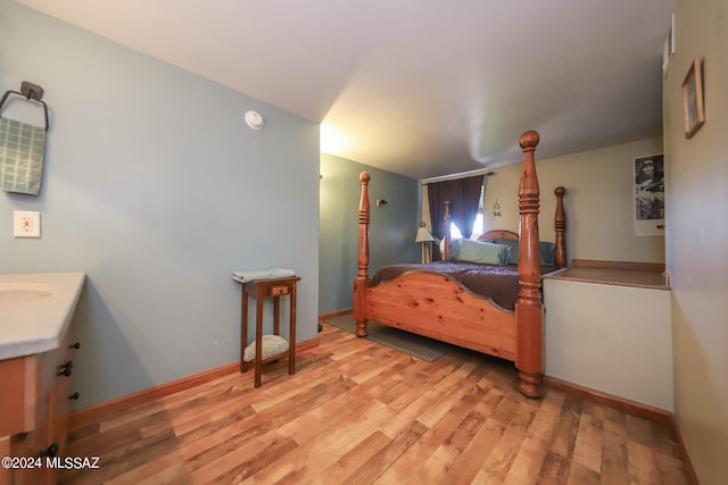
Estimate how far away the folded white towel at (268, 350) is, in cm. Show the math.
Opposite edges: (244, 349), (288, 345)
Physical size ≈ 31.4 cm
Apparent size = sqrt((288 - 244)^2 + (349 - 345)^2) = 44 px
Focal length ≈ 260 px
Depth = focal length * physical size / apparent size = 260 * 31.4 / 44 = 185.5 cm
